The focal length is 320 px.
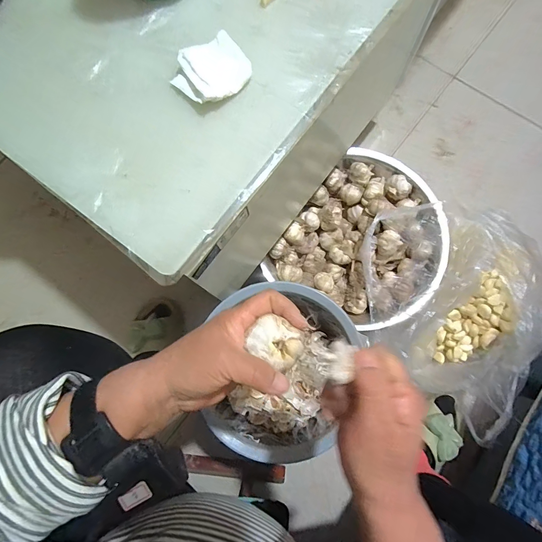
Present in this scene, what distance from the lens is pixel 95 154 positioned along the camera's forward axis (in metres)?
0.327

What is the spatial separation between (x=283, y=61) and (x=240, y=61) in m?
0.047

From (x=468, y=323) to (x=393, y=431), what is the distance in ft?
1.865

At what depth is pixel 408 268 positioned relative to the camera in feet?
2.116

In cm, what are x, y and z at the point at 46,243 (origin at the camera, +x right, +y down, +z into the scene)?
(-56.1, -6.8, 80.9)

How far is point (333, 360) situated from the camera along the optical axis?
9.19 inches

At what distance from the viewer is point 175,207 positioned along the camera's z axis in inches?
12.57

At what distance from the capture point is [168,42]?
0.357m

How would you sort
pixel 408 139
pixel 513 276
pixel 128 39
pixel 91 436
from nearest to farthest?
pixel 91 436
pixel 128 39
pixel 513 276
pixel 408 139

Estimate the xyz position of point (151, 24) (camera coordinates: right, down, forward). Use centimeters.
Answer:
(-13.3, -27.5, 36.0)

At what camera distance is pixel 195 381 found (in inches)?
9.08

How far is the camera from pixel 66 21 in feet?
1.178

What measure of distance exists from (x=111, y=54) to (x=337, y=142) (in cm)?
40.2

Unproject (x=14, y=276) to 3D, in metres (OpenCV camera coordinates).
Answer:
(-0.636, 0.014, 0.801)

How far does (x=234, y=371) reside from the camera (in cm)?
23.3

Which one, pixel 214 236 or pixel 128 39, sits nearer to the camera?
pixel 214 236

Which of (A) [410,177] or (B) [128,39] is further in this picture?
(A) [410,177]

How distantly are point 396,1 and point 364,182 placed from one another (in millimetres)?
346

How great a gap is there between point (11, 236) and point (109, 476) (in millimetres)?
800

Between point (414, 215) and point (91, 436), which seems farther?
point (414, 215)

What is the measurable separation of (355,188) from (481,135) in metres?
0.416

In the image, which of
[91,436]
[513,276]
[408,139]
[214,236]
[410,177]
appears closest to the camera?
[91,436]

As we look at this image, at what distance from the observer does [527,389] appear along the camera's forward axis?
1.993 ft
